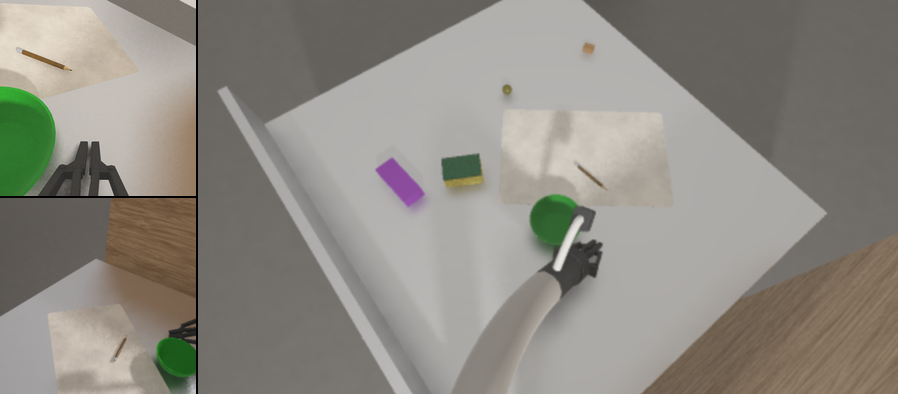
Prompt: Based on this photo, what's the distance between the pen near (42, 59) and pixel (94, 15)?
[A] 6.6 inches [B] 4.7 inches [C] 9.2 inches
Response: C

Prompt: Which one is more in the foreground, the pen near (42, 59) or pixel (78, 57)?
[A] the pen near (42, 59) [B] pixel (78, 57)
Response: A

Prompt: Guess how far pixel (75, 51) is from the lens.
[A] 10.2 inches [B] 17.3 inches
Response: A

